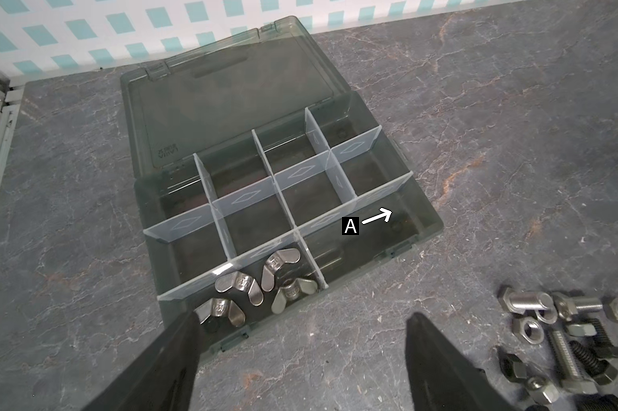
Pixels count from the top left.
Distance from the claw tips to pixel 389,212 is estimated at 271 millimetres.
